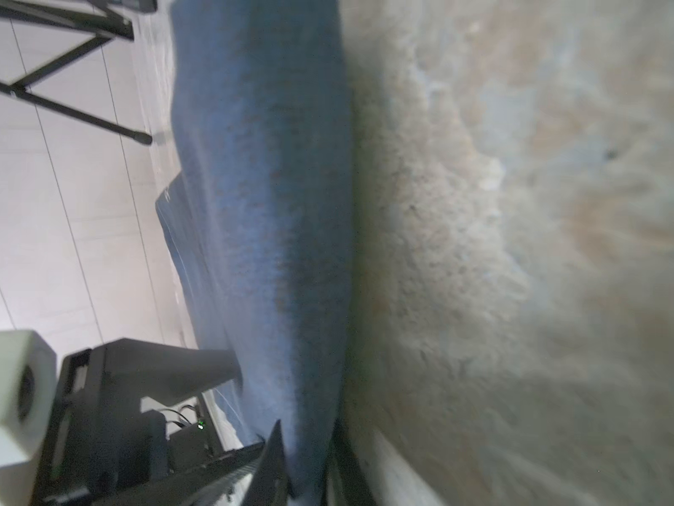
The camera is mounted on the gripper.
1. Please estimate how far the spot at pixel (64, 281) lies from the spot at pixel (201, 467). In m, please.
~0.664 metres
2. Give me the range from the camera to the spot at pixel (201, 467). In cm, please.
It's about 14.5 centimetres away.
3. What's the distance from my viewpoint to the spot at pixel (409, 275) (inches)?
Roughly 3.0 inches from the viewpoint.
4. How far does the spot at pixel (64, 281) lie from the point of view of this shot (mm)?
Depth: 556 millimetres.
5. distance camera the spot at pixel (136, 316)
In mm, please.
Its depth is about 649 millimetres.
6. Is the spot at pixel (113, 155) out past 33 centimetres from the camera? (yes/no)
Yes.
